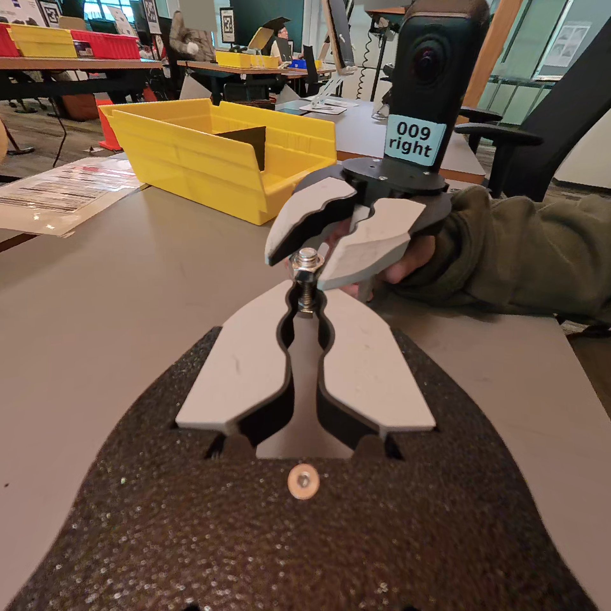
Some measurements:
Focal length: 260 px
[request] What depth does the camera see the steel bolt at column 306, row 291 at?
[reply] 124 mm
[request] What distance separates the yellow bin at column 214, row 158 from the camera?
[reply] 321 mm
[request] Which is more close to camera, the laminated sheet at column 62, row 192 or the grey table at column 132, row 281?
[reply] the grey table
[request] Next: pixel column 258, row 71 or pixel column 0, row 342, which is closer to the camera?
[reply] pixel column 0, row 342
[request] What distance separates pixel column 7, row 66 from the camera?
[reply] 1046 mm
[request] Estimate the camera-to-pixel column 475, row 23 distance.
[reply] 129 mm
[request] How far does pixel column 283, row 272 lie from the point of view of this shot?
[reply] 289 mm
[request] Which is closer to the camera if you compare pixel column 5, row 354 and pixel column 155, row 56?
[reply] pixel column 5, row 354
